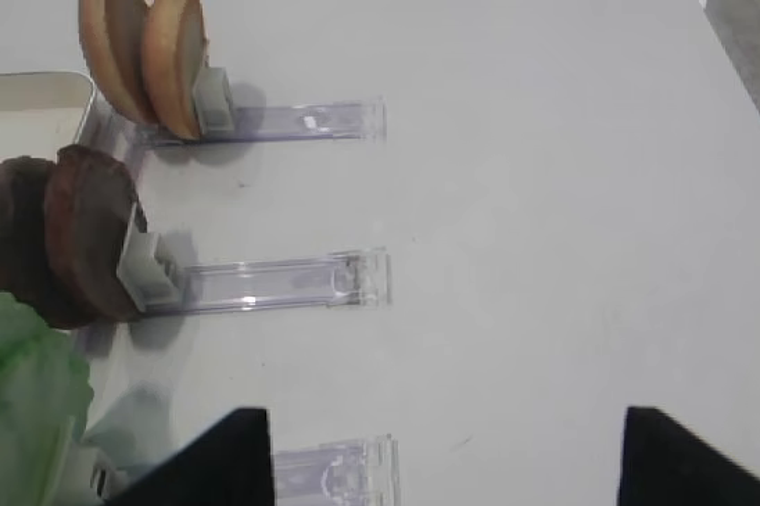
The gripper needs to line up with the lettuce near (35, 416); what side-to-side move does that take?
left by 14.3 cm
Along the approach direction, how far must the gripper still advance to reach the lettuce near (35, 416)?
10.4 cm
